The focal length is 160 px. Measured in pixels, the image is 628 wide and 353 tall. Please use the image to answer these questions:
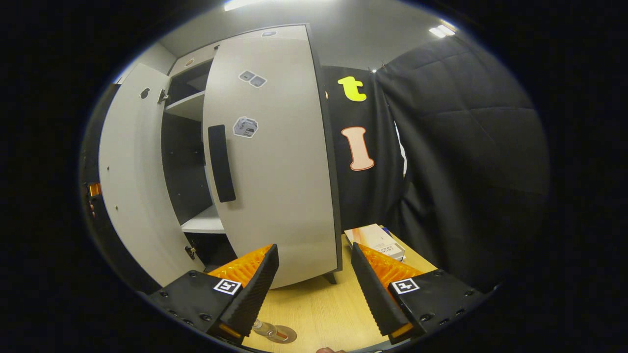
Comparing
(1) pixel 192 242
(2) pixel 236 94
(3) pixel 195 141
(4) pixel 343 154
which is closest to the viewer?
(2) pixel 236 94

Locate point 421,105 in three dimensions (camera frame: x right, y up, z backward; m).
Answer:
(0.602, 0.482, -0.637)

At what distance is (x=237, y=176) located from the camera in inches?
10.93

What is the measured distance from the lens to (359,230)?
701 mm

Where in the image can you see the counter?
(319,314)

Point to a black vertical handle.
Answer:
(221,163)

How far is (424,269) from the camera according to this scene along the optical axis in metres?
0.412

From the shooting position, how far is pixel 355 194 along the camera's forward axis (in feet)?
3.169

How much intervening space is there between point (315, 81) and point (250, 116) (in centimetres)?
18.0

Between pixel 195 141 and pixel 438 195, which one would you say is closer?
pixel 195 141

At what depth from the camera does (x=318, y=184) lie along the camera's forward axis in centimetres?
34.8

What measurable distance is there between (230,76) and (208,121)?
133mm

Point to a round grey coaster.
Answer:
(292, 333)

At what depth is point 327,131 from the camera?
1.089 ft

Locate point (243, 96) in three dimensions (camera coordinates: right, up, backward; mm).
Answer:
(-150, 197, -257)

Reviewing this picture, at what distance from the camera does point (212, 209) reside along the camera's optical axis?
0.526 meters

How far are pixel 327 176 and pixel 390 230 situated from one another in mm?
1000

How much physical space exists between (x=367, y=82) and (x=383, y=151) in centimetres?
66.8

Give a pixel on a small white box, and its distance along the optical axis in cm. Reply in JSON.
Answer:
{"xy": [375, 240], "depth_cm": 58.2}

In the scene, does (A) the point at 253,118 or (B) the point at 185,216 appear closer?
(A) the point at 253,118

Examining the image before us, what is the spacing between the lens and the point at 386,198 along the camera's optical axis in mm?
1018
